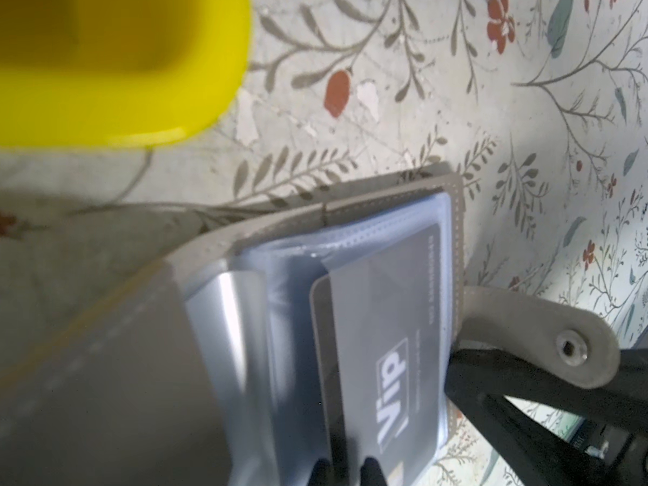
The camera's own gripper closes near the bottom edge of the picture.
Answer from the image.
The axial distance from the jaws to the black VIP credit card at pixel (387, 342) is 2 cm.
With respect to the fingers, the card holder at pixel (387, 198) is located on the right.
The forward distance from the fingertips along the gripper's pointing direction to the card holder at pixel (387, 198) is 4 cm.
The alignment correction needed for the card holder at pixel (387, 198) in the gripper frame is 1 cm right and 6 cm up.
